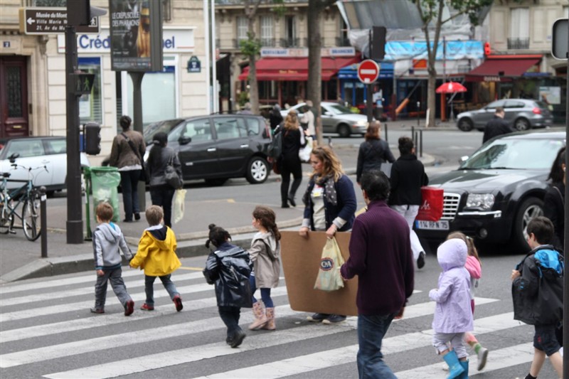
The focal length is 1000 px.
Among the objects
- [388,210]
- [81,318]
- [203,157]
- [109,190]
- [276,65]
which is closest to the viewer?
[388,210]

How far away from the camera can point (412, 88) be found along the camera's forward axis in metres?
65.7

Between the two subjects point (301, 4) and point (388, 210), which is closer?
point (388, 210)

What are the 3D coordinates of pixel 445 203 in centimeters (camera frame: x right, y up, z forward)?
(220, -18, 1366)

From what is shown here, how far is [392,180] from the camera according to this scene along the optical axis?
41.0 ft

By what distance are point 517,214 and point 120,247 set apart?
571cm

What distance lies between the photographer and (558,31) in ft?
20.5

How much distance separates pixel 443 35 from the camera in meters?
63.8

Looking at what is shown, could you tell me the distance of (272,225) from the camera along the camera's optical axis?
31.3ft

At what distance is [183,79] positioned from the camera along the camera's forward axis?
1229 inches

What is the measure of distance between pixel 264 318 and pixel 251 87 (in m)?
46.5

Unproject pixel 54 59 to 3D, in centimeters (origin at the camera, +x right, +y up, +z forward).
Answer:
(-662, 375, 2872)

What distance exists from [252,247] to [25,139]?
1393cm

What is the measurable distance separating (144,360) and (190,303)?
258 cm

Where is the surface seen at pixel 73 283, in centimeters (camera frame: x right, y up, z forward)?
(-272, -121, 1286)

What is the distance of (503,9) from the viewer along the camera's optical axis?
63062 mm

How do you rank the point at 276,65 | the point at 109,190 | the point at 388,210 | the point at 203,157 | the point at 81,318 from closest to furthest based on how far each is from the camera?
the point at 388,210
the point at 81,318
the point at 109,190
the point at 203,157
the point at 276,65

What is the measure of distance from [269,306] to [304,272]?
46 cm

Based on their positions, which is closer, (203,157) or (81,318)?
(81,318)

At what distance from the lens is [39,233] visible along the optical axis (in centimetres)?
1561

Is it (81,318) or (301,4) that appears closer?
(81,318)

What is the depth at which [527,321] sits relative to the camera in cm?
720

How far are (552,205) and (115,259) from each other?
4580mm
